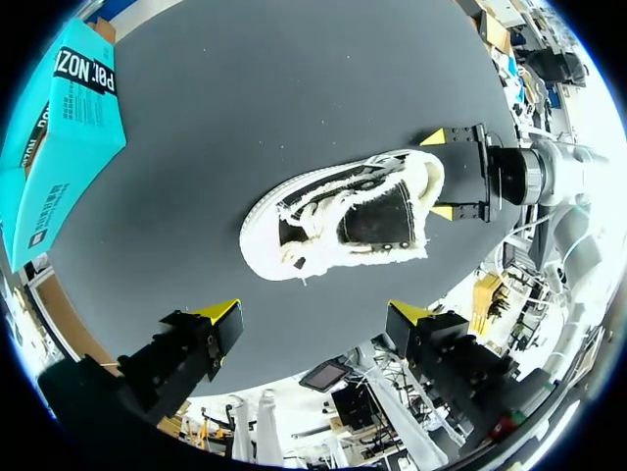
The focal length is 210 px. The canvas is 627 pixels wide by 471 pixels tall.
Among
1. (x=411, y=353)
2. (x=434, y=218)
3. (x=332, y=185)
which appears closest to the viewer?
(x=411, y=353)

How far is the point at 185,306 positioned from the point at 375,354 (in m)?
1.196

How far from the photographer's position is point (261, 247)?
0.652 feet

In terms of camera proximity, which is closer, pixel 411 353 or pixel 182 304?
pixel 411 353

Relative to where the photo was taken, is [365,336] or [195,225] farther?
[365,336]

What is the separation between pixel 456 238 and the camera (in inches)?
12.79

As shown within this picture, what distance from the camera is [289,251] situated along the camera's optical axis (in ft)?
0.606

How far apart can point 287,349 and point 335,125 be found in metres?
0.342

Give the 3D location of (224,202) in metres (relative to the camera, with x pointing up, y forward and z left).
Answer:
(0.032, 0.221, 0.104)

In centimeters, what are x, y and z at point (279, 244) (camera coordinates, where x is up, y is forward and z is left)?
(-1.4, 19.3, 3.4)

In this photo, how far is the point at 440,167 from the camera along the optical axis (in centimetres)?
22.0

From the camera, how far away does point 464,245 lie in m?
0.338

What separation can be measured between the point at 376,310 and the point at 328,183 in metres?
0.238

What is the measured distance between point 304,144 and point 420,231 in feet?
0.513

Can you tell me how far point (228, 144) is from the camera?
0.205 meters

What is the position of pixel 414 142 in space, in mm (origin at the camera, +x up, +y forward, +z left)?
(125, 254, -143)

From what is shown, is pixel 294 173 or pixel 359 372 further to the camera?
pixel 359 372

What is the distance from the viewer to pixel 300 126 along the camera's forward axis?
21.7 cm

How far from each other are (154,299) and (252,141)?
0.266 metres

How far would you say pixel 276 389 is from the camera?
1.415 meters

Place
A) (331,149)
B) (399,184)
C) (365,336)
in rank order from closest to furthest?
(399,184), (331,149), (365,336)

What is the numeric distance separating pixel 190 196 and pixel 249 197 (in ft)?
0.239

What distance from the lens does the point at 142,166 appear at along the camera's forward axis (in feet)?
0.596
